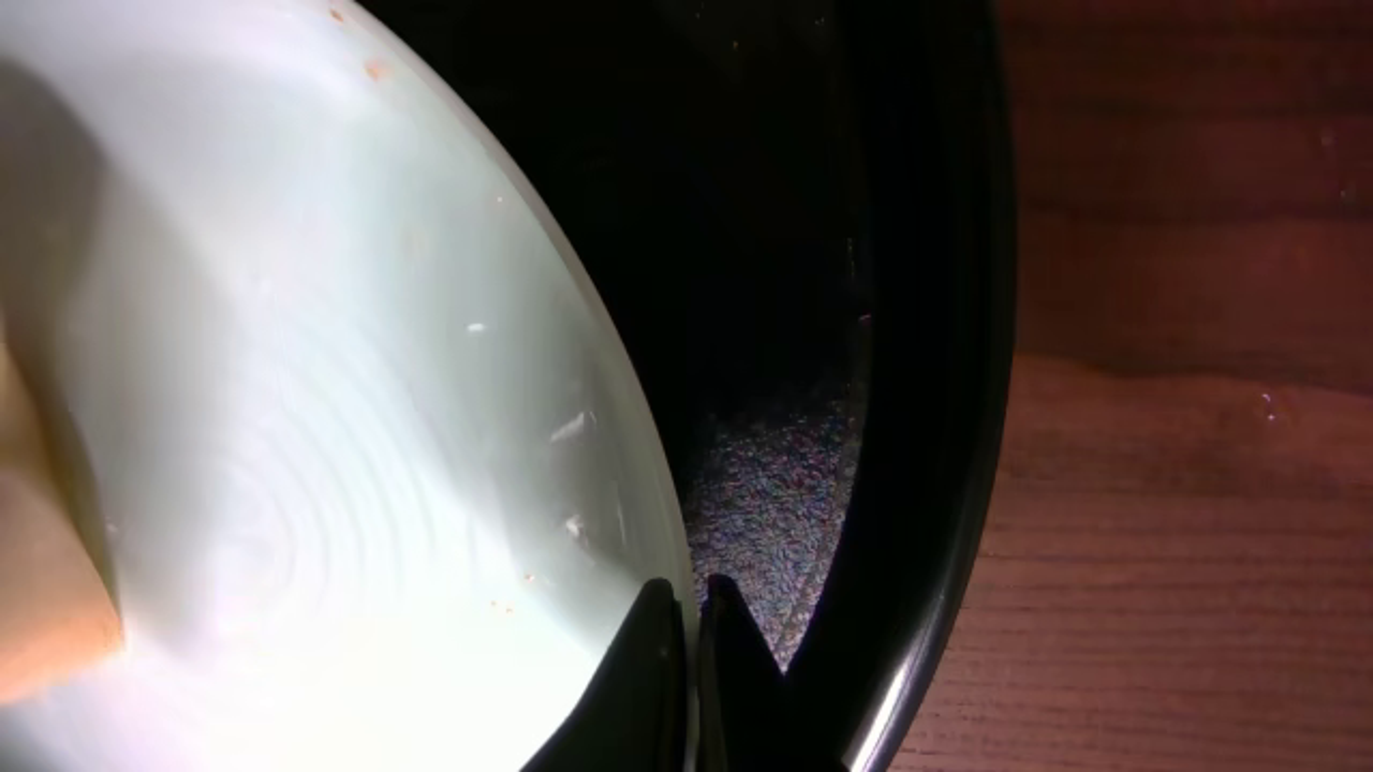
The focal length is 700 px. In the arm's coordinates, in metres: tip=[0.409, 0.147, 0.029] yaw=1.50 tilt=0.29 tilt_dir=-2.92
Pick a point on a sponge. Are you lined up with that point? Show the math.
Sponge: pixel (58, 620)
Spot straight below the gripper: (696, 542)
Error right in the picture ≈ -0.110 m
Error up in the picture ≈ -0.012 m
Picture right, in the arm's axes = (cos(yaw), sin(yaw)) = (cos(1.50), sin(1.50)) = (0.071, 0.997)
Picture up, in the arm's axes = (-sin(yaw), cos(yaw)) = (-0.997, 0.071)
Move = error right × picture right + error up × picture up = -0.110 × (0.071, 0.997) + (-0.012) × (-0.997, 0.071) = (0.004, -0.111) m
Target = tip + move = (0.409, 0.147) + (0.004, -0.111) = (0.413, 0.036) m
Distance to move = √(0.004² + (-0.111)²) = 0.111 m
Lined up (within 0.02 m)? 0.111 ≥ 0.02, so no
